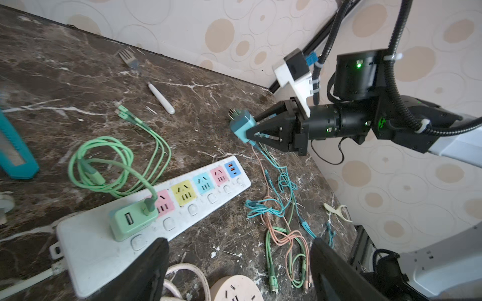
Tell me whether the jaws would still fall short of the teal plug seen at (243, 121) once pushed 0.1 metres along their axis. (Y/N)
Y.
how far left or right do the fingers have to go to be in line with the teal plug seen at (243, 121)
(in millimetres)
13 to the right
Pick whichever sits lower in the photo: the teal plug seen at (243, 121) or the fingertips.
The fingertips.
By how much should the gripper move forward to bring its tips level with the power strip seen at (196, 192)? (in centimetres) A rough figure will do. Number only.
17
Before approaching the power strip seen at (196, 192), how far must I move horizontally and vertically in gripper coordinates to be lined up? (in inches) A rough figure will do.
3 to the left, 4 down
